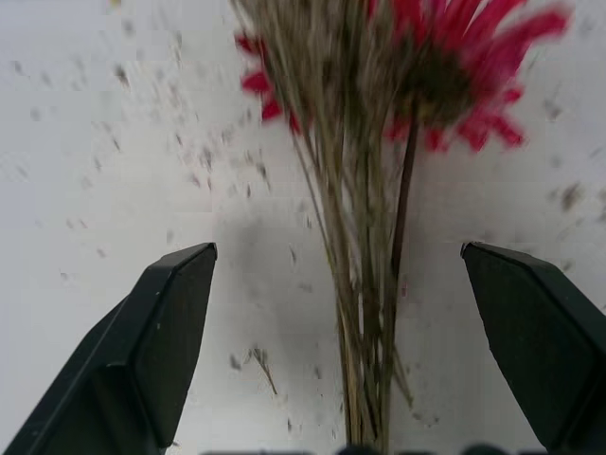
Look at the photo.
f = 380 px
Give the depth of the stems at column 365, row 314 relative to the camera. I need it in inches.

around 4 in

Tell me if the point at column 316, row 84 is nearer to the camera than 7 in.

yes

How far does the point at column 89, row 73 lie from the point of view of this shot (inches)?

around 5 in

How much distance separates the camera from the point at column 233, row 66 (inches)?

around 5 in

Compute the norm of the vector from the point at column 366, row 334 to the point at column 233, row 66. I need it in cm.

around 10 cm

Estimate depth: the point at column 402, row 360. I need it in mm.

around 106 mm

